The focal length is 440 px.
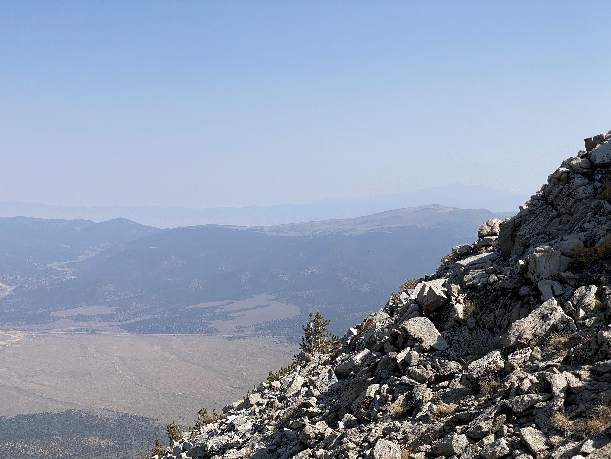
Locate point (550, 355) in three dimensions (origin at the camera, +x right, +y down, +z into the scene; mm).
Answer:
(6772, 3484, 12133)

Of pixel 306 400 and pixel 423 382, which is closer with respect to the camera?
pixel 423 382

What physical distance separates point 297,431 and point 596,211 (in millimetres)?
14268

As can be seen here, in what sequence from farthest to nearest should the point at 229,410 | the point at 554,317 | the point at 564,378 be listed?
1. the point at 229,410
2. the point at 554,317
3. the point at 564,378

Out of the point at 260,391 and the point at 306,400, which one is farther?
the point at 260,391

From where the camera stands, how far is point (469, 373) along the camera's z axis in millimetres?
13109

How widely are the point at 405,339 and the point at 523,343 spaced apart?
4808 mm

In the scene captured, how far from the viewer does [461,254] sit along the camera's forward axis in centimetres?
2433

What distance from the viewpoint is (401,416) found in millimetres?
13734

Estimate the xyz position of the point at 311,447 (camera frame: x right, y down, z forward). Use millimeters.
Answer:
(198, 7598, 15305)

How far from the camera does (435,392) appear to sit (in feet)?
44.7

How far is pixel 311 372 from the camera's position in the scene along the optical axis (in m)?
25.1

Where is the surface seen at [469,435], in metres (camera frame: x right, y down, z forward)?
(3.94, 4.94, 10.56)

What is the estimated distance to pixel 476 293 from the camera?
55.9 feet

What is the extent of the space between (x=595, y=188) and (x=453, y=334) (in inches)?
339

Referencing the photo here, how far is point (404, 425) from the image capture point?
41.7ft

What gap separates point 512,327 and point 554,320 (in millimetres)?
1175

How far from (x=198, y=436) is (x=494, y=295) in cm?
1737

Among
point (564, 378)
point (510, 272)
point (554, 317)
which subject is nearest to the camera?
point (564, 378)

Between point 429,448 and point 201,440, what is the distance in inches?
624

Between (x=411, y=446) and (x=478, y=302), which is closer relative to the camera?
(x=411, y=446)

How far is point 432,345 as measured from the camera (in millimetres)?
15922

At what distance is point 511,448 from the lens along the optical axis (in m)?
9.58
